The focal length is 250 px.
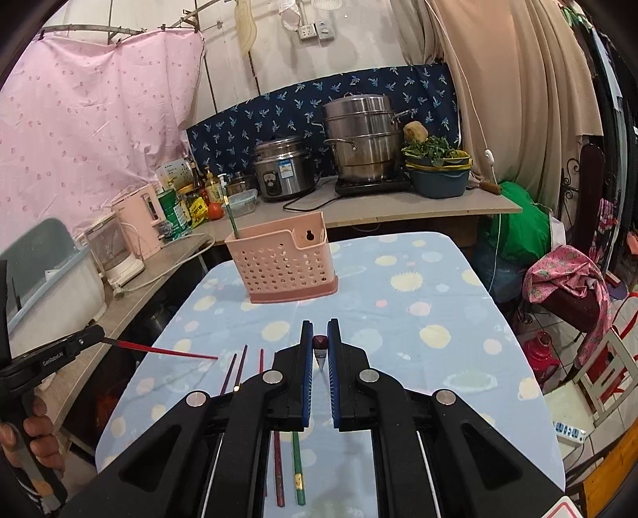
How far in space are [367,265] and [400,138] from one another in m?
0.600

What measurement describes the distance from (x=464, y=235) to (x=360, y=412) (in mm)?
882

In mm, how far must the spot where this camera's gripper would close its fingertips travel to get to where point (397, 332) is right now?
256

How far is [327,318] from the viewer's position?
41.7cm

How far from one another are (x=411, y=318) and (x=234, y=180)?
1.126m

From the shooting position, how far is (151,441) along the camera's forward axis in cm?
4.1

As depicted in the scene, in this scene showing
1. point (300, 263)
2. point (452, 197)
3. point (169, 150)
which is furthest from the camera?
point (169, 150)

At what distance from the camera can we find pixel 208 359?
0.386 meters

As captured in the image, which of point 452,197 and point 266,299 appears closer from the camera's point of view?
point 266,299

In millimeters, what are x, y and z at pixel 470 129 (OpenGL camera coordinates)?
(676, 624, -836)

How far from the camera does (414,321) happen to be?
1.184ft

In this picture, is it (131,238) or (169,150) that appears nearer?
(131,238)

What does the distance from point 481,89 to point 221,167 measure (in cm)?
142.2

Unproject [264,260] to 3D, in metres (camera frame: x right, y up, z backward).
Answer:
(-0.103, 0.013, -0.444)

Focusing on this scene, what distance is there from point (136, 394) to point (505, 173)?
1.566m

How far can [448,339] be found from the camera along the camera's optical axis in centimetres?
31.3

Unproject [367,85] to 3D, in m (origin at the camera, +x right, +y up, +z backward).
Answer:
(0.223, 0.860, -0.922)

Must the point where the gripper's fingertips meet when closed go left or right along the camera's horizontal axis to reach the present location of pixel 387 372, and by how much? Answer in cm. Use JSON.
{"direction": "right", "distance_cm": 8.7}

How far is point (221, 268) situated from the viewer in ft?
2.282

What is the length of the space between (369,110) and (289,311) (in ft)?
2.266

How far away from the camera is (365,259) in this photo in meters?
0.553

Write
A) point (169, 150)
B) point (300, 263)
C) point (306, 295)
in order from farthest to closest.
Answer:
point (169, 150) → point (306, 295) → point (300, 263)

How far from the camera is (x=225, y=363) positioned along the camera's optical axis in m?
0.372

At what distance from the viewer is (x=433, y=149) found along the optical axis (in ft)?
2.062

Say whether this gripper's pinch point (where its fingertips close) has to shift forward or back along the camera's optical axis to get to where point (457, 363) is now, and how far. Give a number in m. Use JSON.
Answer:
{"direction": "forward", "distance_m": 0.147}

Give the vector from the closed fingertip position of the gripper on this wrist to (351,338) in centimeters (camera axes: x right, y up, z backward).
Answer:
(4.6, -7.2, -23.5)

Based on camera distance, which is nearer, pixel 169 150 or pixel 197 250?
pixel 197 250
